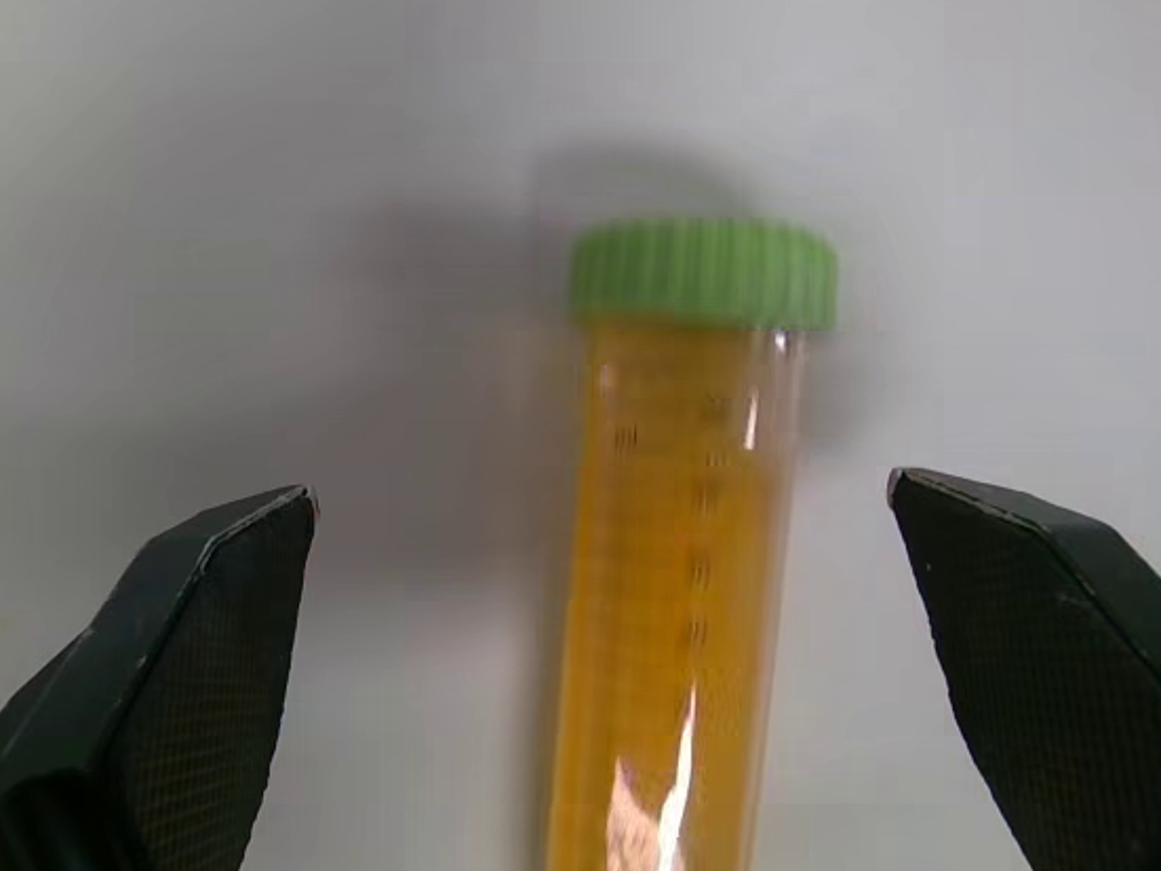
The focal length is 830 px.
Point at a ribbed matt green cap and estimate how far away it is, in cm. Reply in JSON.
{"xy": [715, 273], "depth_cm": 10.6}
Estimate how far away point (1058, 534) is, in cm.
7.2
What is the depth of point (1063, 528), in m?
0.072
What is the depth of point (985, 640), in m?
0.080
